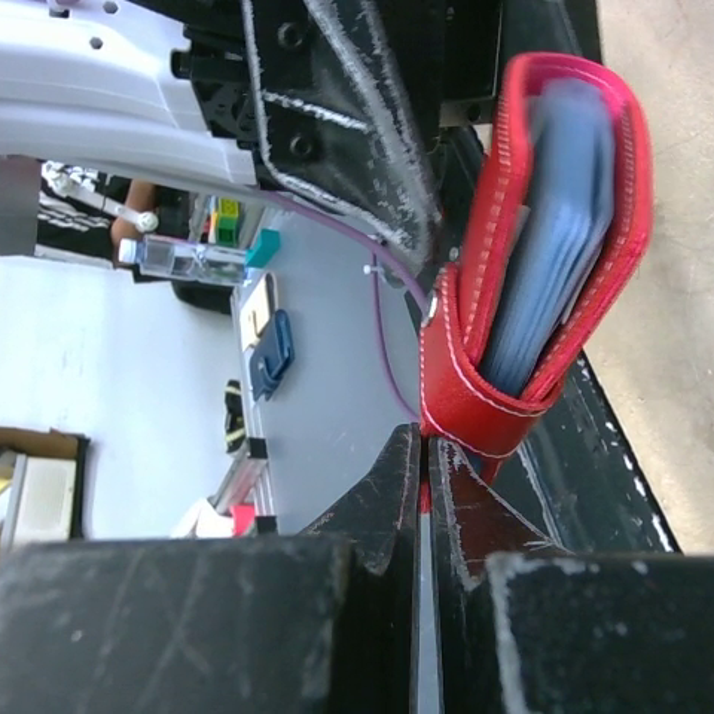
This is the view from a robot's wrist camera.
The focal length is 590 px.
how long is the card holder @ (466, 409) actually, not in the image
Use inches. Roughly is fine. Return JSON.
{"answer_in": 3}

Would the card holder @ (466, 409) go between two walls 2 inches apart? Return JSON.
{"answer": true}

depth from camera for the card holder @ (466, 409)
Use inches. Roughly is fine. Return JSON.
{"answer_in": 5}

